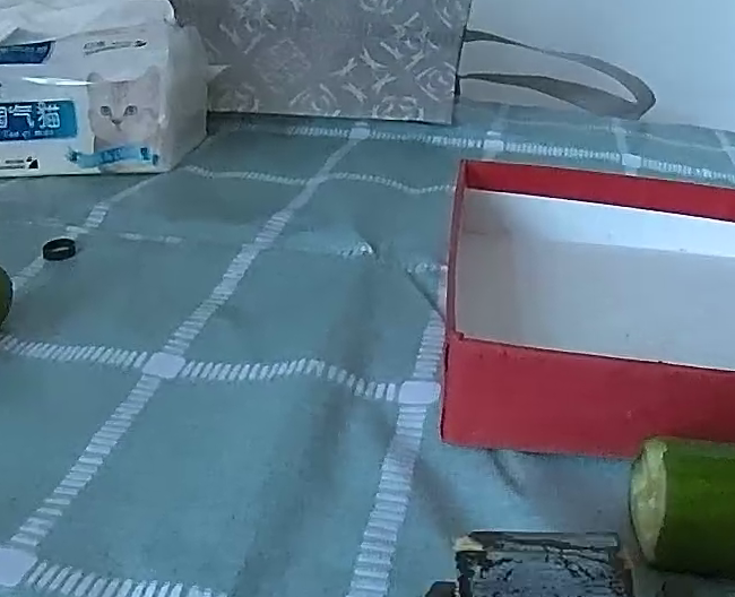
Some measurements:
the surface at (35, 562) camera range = 190 mm
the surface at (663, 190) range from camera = 388 mm
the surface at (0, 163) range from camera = 470 mm
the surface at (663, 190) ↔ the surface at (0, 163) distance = 372 mm
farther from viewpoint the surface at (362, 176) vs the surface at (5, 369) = The surface at (362, 176)
